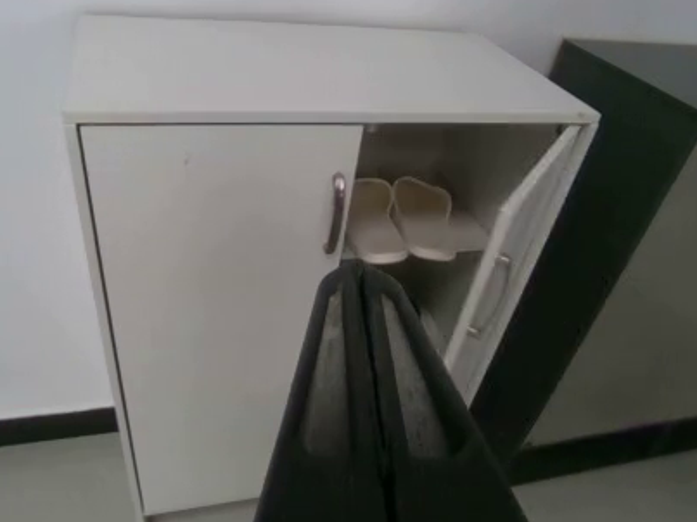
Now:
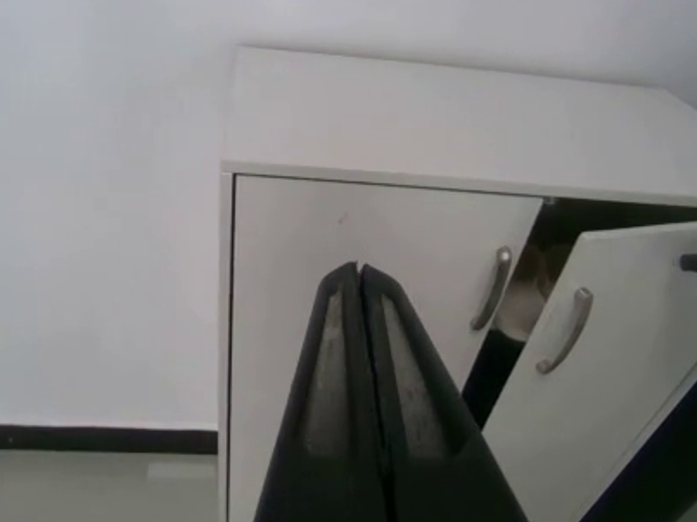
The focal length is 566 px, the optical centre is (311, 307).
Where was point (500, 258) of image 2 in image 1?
[336, 184]
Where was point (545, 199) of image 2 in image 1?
[366, 126]
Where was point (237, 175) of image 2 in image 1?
[81, 125]
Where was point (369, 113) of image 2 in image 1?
[208, 66]
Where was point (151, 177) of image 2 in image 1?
[13, 154]
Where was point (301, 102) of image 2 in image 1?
[143, 61]
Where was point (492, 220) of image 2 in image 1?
[323, 148]
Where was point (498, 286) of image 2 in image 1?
[339, 211]
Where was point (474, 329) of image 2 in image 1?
[327, 253]
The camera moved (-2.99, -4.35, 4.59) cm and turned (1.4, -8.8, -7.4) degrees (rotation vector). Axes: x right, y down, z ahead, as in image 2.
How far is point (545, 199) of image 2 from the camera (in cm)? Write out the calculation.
Match in image 1: (366, 126)
Lens distortion: small
With the camera's turn undone = (366, 126) rotated by (-1.4, 8.8, 7.4) degrees = (478, 150)
Shift in x = 478 - 545 = -67 px
Pixels from centre = 478 - 311 = 167 px
Depth = (focal length * move right - pixels from centre * move ahead) / shift = (566 * (-2.99) - 167 * 4.59) / (-67) = (-1692.34 - 766.53) / (-67) = -2458.87 / (-67) = 36.7 cm
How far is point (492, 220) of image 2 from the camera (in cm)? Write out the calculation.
Match in image 1: (323, 148)
Lens distortion: small
With the camera's turn undone = (323, 148) rotated by (-1.4, 8.8, 7.4) degrees = (430, 169)
Shift in x = 430 - 492 = -62 px
Pixels from centre = 430 - 311 = 119 px
Depth = (focal length * move right - pixels from centre * move ahead) / shift = (566 * (-2.99) - 119 * 4.59) / (-62) = (-1692.34 - 546.21) / (-62) = -2238.55 / (-62) = 36.1 cm
